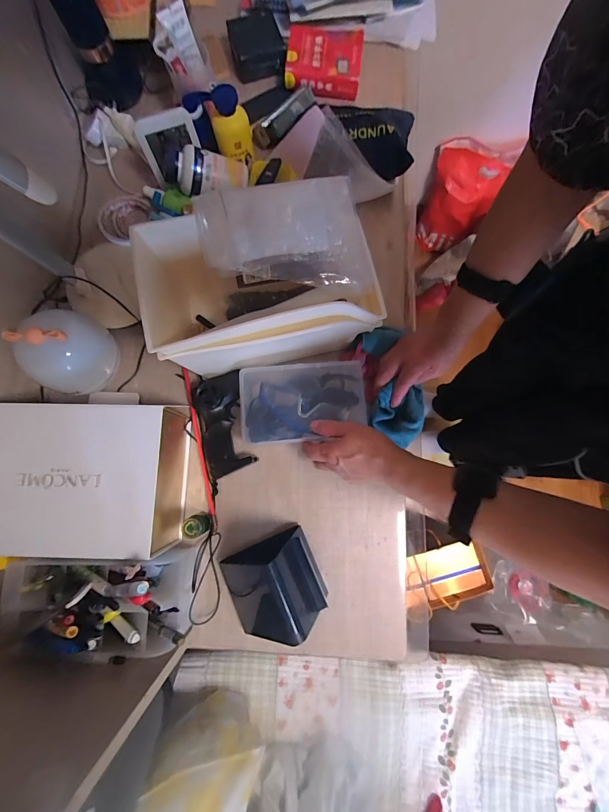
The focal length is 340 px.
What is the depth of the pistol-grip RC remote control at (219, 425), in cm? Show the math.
Edges: (213, 377), (234, 472)
Real size parallel to the image plane ~ 14.3 cm
Size in the image = sqrt((234 - 213)**2 + (472 - 377)**2) = 97 px
Depth = focal length * real size / size in the image = 340 * 14.3 / 97 = 50.1 cm
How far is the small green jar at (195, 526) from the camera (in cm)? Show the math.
Edges: (182, 526), (212, 526)
Real size parallel to the image plane ~ 4.2 cm
Size in the image = 212 - 182 = 30 px
Depth = focal length * real size / size in the image = 340 * 4.2 / 30 = 47.6 cm
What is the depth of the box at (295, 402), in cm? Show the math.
Edges: (240, 408), (365, 397)
Real size parallel to the image plane ~ 18.1 cm
Size in the image = sqrt((365 - 240)**2 + (408 - 397)**2) = 125 px
Depth = focal length * real size / size in the image = 340 * 18.1 / 125 = 49.2 cm
